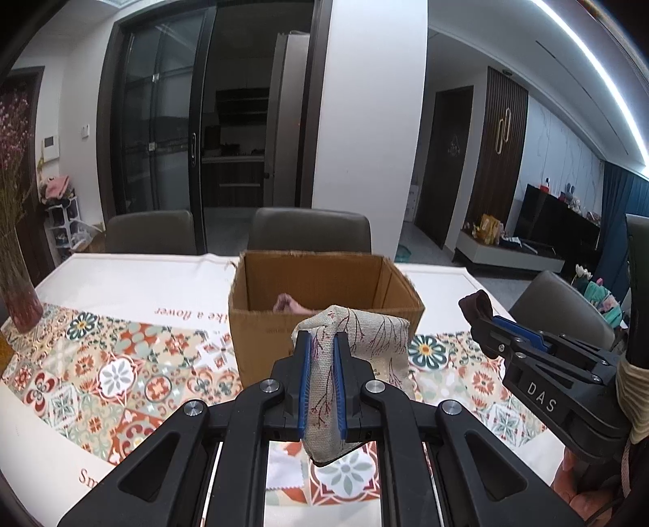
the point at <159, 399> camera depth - 27.4 cm.
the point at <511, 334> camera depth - 12.4 cm.
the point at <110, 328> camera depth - 36.4 cm.
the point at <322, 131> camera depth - 120.2 cm.
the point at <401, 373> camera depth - 14.6 cm.
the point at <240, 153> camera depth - 310.1 cm.
